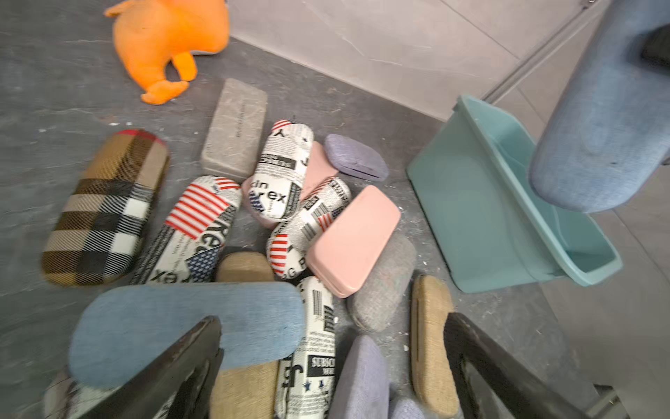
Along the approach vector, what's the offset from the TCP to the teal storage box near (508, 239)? 21.6cm
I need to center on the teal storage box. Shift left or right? Right
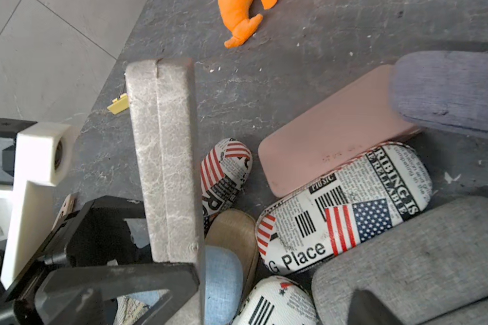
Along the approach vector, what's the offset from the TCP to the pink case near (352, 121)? 22.0cm
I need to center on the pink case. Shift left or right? Right
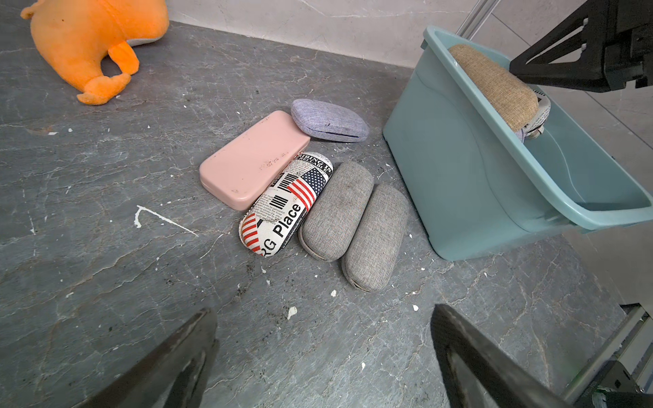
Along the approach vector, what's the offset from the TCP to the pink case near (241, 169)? 19.8cm
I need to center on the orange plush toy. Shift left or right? Left
